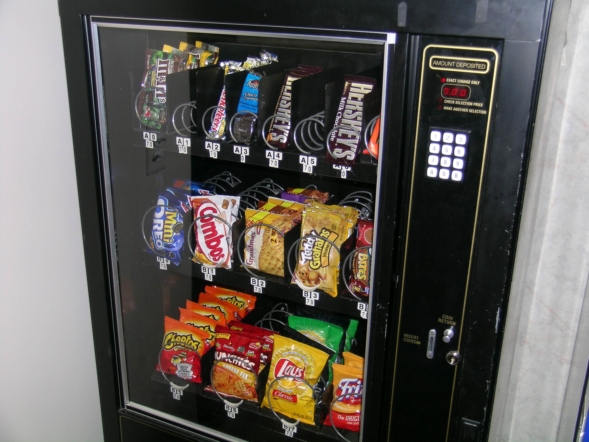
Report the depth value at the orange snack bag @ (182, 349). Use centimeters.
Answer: 171
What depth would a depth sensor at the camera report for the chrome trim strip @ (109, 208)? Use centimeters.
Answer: 155
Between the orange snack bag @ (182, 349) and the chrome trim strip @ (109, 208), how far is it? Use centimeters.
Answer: 36
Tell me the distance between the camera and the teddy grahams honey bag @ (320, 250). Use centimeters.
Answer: 150
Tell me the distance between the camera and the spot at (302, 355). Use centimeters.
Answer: 159
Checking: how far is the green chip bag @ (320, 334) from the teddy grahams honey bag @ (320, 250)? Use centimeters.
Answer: 23
